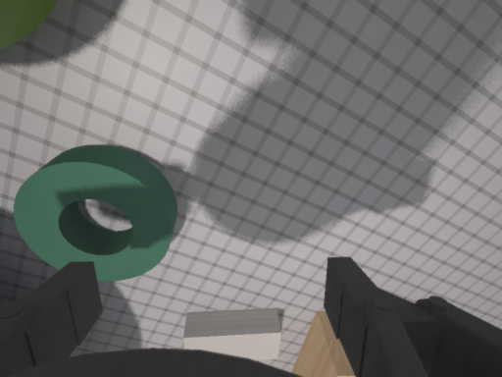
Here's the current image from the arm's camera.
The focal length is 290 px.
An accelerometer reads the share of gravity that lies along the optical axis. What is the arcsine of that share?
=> Approx. 60°.
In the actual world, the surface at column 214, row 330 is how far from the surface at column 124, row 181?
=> Approx. 11.5cm.
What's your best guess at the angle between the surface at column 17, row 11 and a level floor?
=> Approx. 82°.
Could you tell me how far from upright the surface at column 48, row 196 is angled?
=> Approx. 90°.
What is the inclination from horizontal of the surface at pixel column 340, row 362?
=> Approx. 90°.
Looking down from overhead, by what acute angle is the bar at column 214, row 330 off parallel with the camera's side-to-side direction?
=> Approx. 2°.
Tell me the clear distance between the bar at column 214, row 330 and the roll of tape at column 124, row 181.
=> Approx. 5.8cm.
